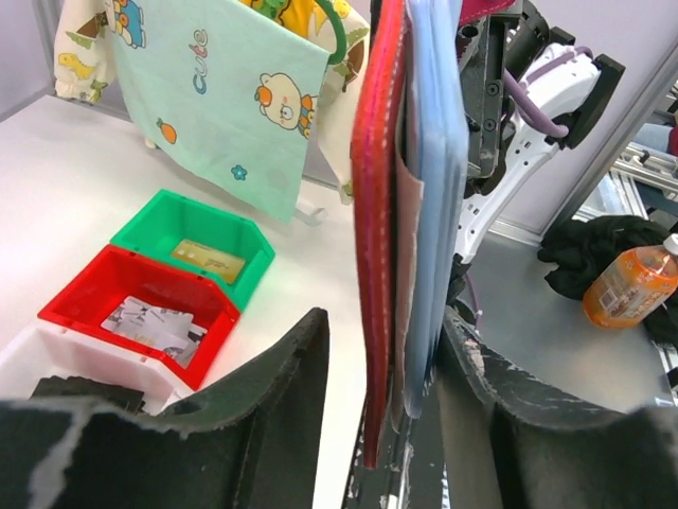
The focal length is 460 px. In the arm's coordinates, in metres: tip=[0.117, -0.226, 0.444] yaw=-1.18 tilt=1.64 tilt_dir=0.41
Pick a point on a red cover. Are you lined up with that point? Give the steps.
Red cover: at (384, 76)
Going straight down, the gripper lands: below the image
Error right in the image ≈ -0.020 m
Error up in the image ≈ -0.008 m (measured parallel to the ground, though from here the point appears above the landing spot)
Image right, in the arm's axes = (cos(yaw), sin(yaw)) = (cos(-1.18), sin(-1.18)) = (0.381, -0.925)
Image up, in the arm's axes = (-sin(yaw), cos(yaw)) = (0.925, 0.381)
Move = error right · image right + error up · image up = -0.020 · (0.381, -0.925) + (-0.008) · (0.925, 0.381) = (-0.015, 0.015) m
Target = tip + move = (0.117, -0.226) + (-0.015, 0.015) = (0.102, -0.211) m
Distance to move = √((-0.015)² + 0.015²) = 0.021 m
Lined up (within 0.02 m)? 0.021 ≥ 0.02, so no
